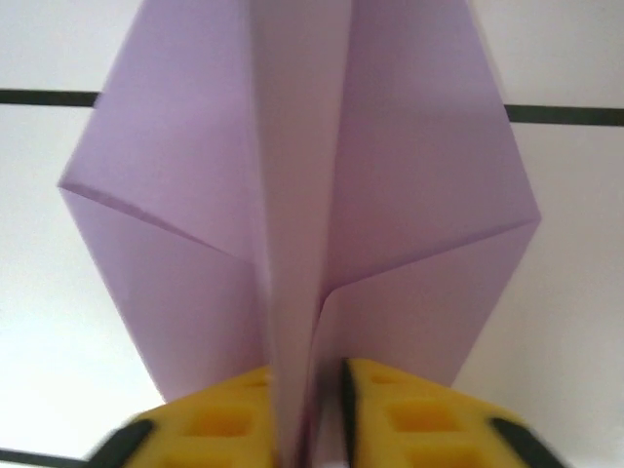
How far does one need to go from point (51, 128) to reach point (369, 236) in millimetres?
87

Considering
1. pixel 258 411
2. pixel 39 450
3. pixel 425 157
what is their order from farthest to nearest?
pixel 39 450 → pixel 425 157 → pixel 258 411

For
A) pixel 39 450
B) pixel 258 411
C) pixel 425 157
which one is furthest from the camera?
pixel 39 450

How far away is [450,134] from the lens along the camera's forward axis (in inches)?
3.43

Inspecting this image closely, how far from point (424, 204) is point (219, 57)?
60mm

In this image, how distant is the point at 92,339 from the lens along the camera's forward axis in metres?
0.104

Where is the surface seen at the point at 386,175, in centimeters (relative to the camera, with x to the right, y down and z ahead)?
(1.7, -1.5, 8.9)

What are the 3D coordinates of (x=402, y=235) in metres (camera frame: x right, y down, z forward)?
(0.021, -0.001, 0.090)

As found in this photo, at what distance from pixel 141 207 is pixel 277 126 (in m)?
0.040

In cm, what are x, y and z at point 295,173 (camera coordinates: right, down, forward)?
(-0.4, -1.5, 9.2)

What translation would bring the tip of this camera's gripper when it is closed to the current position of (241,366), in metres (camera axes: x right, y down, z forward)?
(-0.020, -0.002, 0.004)

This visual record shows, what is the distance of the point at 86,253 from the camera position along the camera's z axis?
102mm

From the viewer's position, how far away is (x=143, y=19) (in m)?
0.094

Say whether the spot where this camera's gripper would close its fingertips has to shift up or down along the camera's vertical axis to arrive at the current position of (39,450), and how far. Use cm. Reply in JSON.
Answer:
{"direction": "down", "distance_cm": 2.6}

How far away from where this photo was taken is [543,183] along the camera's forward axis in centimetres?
8.8

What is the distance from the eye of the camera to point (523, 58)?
0.281 feet

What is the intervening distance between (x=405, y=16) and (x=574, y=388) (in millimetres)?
96

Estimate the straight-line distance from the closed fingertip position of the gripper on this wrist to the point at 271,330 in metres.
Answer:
0.017

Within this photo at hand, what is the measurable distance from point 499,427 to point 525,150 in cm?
6.0

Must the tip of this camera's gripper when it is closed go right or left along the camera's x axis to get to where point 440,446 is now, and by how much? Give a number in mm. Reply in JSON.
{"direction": "right", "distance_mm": 17}

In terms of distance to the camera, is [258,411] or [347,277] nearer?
[258,411]

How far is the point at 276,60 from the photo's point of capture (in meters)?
0.090

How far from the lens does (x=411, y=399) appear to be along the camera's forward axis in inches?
2.76

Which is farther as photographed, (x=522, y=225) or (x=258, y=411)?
(x=522, y=225)

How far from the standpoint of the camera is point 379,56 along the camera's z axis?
0.288ft

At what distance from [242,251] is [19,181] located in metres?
0.064
